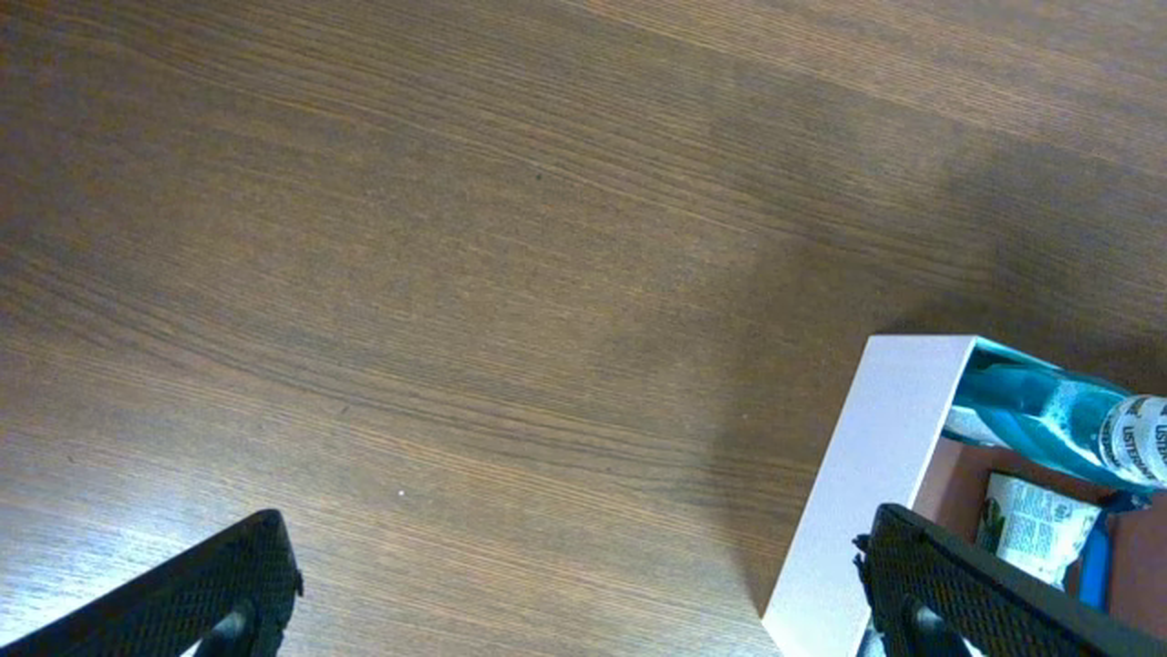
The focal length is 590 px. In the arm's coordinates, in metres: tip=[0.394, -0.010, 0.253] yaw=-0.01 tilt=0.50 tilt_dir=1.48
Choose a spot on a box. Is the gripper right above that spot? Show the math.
Box: at (888, 462)
Going straight down, the gripper lands at: (564, 404)
Offset right in the image ≈ 0.162 m
Offset up in the image ≈ -0.023 m
Image right, in the arm's axes = (cos(yaw), sin(yaw)) = (cos(-0.01), sin(-0.01)) = (1.000, -0.010)
Image up, in the arm's axes = (-sin(yaw), cos(yaw)) = (0.010, 1.000)
Move = offset right × image right + offset up × image up = 0.162 × (1.000, -0.010) + (-0.023) × (0.010, 1.000) = (0.162, -0.025) m
New position = tip + move = (0.394, -0.010) + (0.162, -0.025) = (0.556, -0.035) m
Length of the move = √(0.162² + (-0.025)²) = 0.164 m
Lined up (within 0.02 m)? 0.164 ≥ 0.02, so no
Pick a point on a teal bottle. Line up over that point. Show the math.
Teal bottle: at (1084, 427)
Going straight down, the gripper lands at: (564, 404)
Offset right in the image ≈ 0.197 m
Offset up in the image ≈ 0.003 m
Image right, in the arm's axes = (cos(yaw), sin(yaw)) = (cos(-0.01), sin(-0.01)) = (1.000, -0.010)
Image up, in the arm's axes = (-sin(yaw), cos(yaw)) = (0.010, 1.000)
Move = offset right × image right + offset up × image up = 0.197 × (1.000, -0.010) + 0.003 × (0.010, 1.000) = (0.197, 0.001) m
New position = tip + move = (0.394, -0.010) + (0.197, 0.001) = (0.591, -0.009) m
Length of the move = √(0.197² + 0.001²) = 0.197 m
Lined up to begin with (within 0.02 m)? 0.197 ≥ 0.02, so no
